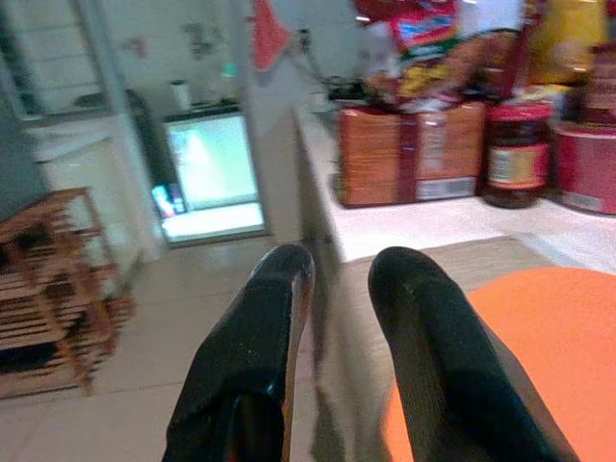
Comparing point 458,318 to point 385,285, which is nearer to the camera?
point 458,318

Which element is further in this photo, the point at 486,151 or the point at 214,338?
the point at 486,151

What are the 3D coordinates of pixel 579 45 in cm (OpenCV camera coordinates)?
(30.6, -21.2, 44.1)

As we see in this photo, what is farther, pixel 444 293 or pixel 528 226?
pixel 528 226

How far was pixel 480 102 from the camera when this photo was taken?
17.75 inches

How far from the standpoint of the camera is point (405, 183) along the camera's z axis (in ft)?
1.603

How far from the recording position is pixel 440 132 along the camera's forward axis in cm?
46.1

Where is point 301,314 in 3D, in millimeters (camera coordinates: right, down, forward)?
(-2, 19, 88)

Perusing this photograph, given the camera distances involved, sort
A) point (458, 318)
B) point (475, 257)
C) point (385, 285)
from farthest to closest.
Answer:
point (475, 257)
point (385, 285)
point (458, 318)

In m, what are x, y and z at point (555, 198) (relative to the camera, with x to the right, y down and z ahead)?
(0.283, -0.038, 0.448)

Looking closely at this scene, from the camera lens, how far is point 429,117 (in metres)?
0.454

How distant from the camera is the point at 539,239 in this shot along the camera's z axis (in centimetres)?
39.1

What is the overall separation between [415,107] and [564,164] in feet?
0.560

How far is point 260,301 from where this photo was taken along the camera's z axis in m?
0.072

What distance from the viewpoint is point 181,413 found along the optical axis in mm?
58

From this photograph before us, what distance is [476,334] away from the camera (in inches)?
2.47

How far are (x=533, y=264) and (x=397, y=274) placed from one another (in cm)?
32.3

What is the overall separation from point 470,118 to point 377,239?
0.181 m

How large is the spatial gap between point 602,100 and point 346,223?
296mm

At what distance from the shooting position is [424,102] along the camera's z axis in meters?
0.451

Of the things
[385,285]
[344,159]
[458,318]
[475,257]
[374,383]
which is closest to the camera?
[458,318]

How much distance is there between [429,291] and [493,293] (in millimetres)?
235

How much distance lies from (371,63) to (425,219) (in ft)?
0.644
